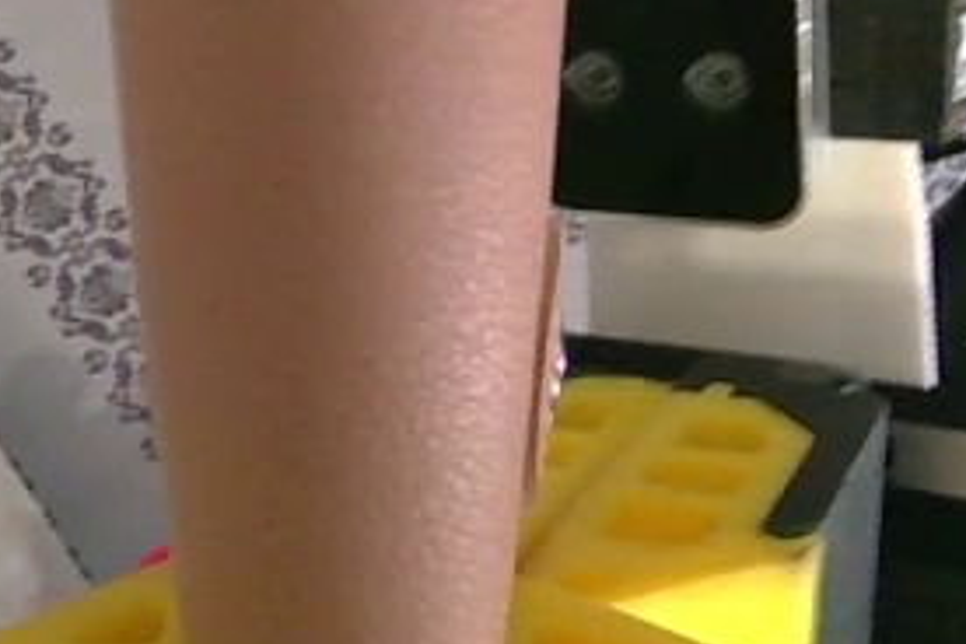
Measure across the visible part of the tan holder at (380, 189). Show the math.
True size ~ 2.0 cm
Edge pixels: (131, 189), (547, 189)
Apparent size = 547 - 131 = 416 px
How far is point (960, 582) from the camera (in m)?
0.181
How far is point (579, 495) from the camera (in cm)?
15.1
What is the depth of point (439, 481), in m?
0.062
